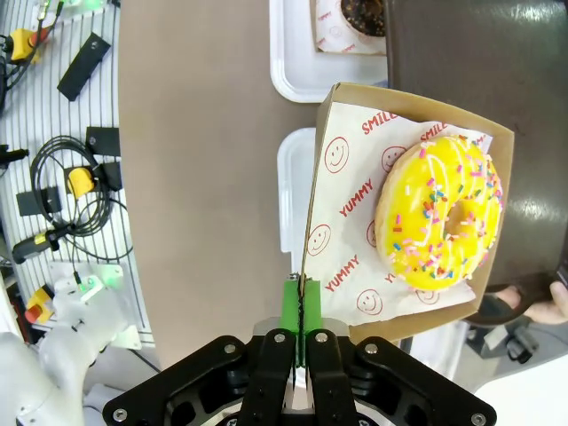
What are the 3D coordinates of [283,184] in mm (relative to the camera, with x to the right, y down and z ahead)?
(-2, -49, 447)

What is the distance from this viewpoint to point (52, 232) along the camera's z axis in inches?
24.07

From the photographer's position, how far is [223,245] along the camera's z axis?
50.3cm

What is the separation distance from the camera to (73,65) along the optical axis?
52.8cm

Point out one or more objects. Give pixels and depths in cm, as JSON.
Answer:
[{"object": "yellow donut", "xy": [439, 223], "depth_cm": 14.3}, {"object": "box", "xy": [355, 116], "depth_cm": 15.2}]

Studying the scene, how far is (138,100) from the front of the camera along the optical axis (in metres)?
0.439

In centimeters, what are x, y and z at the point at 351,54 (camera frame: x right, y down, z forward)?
(9.6, -23.8, 41.5)

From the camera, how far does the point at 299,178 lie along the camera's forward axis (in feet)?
1.524

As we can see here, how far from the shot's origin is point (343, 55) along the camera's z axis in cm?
41.6

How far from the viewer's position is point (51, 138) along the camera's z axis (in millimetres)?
565

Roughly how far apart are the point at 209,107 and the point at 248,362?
1.362 feet

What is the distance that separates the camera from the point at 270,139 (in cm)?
45.7

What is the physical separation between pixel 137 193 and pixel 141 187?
0.041 ft

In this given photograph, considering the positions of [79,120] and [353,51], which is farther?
[79,120]

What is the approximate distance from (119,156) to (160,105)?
0.216m

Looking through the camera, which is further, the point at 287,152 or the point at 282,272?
the point at 282,272

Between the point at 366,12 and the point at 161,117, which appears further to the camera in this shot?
the point at 161,117

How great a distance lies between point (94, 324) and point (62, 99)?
0.501 m
